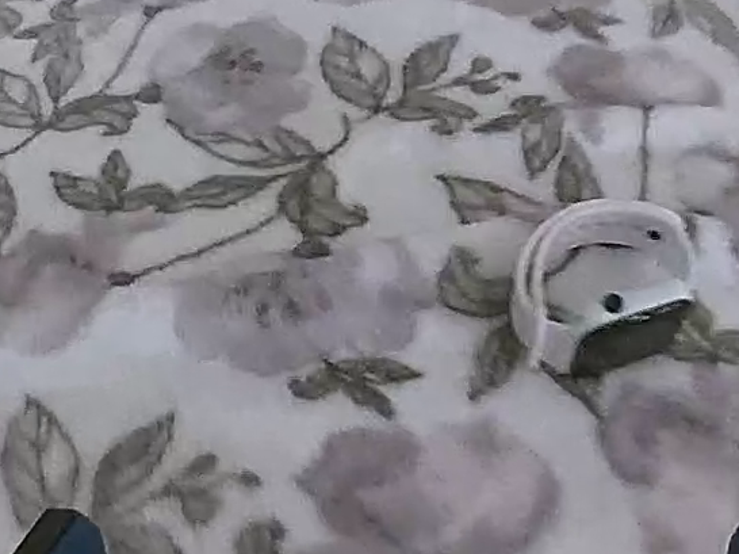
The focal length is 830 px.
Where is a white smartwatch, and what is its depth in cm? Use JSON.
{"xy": [620, 263], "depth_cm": 25.2}
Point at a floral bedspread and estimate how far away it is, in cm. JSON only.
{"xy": [117, 178], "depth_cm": 28.6}
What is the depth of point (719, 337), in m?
0.252
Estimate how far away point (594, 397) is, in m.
0.240
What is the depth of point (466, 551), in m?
0.215
